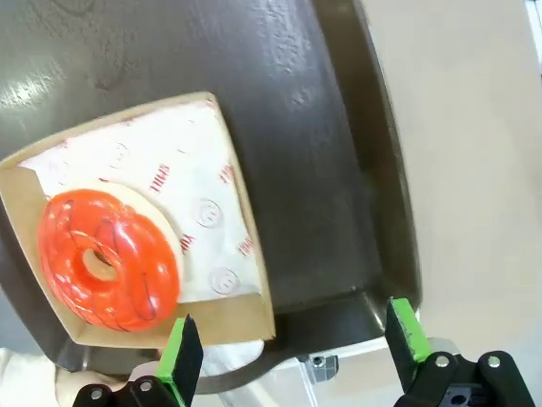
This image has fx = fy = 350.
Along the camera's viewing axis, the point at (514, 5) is 31.2 centimeters out.
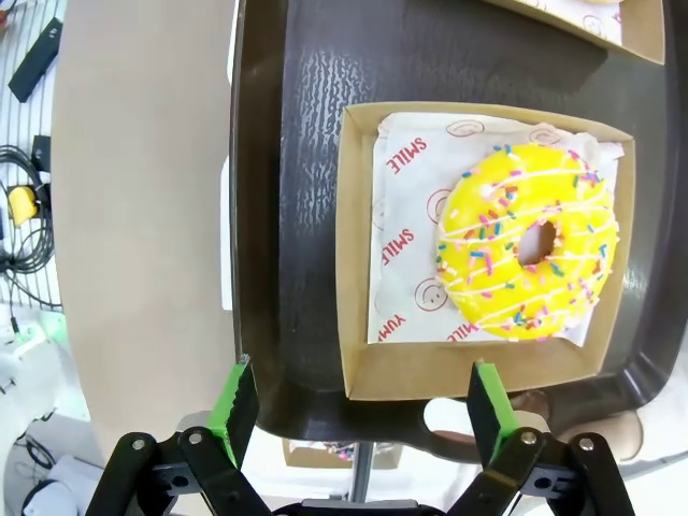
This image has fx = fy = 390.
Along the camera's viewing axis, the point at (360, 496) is 24.9 centimeters out.
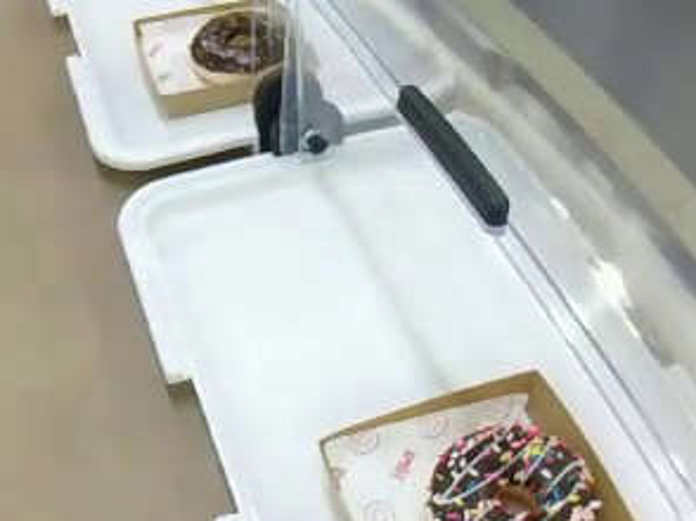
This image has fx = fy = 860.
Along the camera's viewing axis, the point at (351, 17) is 48.7 centimeters out.
